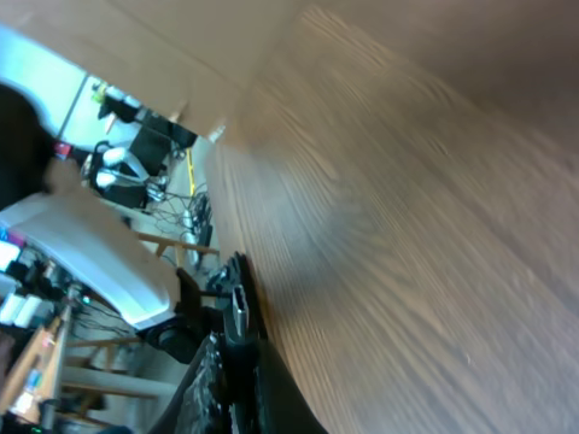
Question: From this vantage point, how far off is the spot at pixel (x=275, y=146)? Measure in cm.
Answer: It's 70.0 cm away.

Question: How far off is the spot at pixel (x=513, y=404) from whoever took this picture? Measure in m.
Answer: Approximately 0.289 m.

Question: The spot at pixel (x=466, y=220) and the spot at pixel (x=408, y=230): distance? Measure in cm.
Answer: I'd say 6.0 cm.

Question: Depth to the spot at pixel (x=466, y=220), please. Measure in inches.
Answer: Depth: 14.4 in.

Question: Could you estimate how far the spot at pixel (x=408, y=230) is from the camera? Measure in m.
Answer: Looks like 0.412 m.

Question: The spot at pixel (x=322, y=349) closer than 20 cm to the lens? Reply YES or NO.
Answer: NO

